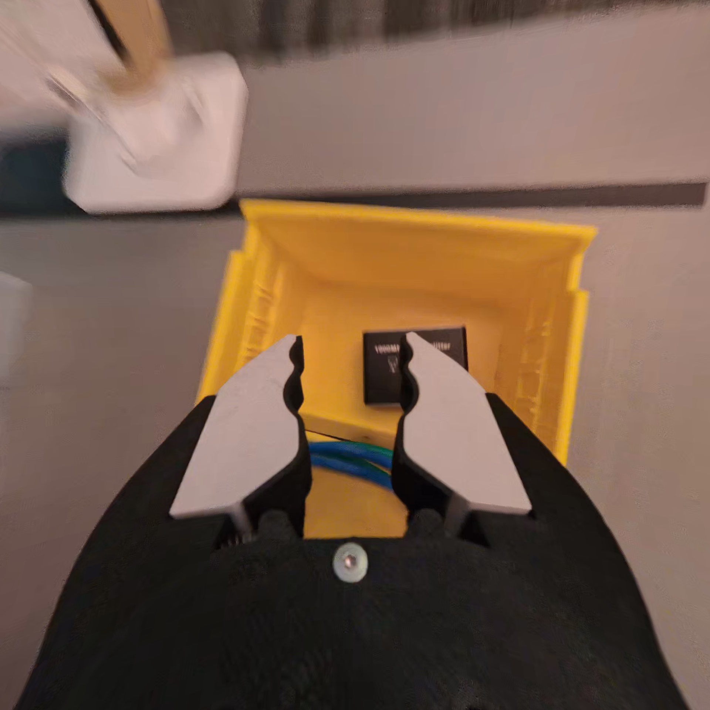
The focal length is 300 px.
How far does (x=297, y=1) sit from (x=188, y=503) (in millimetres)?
1909

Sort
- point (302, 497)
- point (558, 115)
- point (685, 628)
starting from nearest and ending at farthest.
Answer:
point (302, 497)
point (685, 628)
point (558, 115)

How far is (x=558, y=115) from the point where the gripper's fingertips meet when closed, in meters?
0.306

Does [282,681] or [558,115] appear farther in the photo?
[558,115]

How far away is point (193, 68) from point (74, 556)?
56.8cm

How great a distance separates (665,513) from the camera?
0.219 meters

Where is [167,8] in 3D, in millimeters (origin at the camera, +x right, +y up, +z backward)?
(-868, 1607, -1381)

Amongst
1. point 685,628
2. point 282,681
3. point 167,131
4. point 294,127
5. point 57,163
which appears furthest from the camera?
point 57,163

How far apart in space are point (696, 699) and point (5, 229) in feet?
2.729

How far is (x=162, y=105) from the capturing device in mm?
353

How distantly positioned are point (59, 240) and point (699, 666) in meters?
0.729

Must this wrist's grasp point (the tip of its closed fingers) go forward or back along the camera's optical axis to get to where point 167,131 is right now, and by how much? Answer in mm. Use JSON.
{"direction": "forward", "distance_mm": 202}

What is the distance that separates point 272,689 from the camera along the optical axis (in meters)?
0.038

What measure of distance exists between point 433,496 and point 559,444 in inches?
4.73

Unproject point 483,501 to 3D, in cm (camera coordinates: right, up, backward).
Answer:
(2.7, -3.1, -6.4)

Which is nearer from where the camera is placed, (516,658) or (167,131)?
(516,658)

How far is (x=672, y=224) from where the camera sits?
0.794 feet

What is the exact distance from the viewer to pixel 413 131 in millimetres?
296

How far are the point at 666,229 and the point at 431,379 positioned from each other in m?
0.291

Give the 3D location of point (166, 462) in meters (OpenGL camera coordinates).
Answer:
(-0.046, -0.026, -0.072)

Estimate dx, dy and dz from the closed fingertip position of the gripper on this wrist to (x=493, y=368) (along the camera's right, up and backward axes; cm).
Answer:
(12.0, -1.9, -11.0)

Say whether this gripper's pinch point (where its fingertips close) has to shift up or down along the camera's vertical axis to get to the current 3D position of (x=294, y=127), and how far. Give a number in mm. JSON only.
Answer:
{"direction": "up", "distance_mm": 240}

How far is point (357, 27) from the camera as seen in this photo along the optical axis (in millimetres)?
1158

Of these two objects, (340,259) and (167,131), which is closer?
(340,259)

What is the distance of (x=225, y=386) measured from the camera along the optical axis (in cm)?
9.6

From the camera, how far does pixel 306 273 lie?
0.282 m

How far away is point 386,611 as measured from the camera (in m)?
0.045
